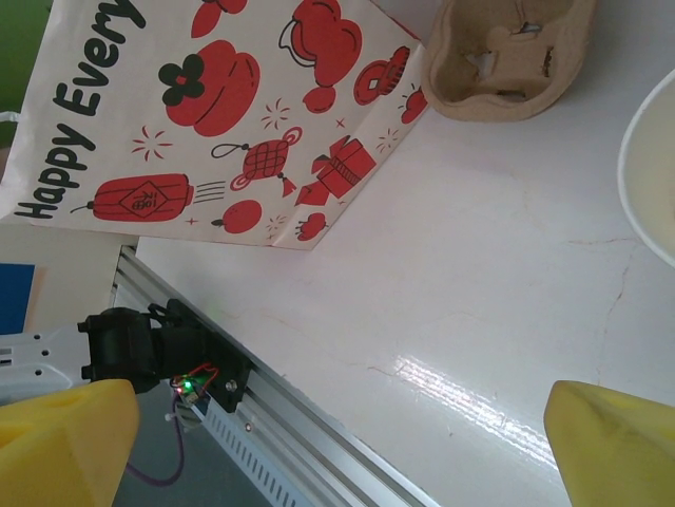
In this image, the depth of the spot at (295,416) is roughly 42.4 cm.
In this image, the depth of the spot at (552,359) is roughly 27.2 cm.
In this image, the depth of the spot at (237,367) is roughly 47.9 cm.
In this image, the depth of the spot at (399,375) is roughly 34.8 cm.
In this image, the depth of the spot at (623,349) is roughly 24.7 cm.
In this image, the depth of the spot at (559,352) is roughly 27.0 cm.
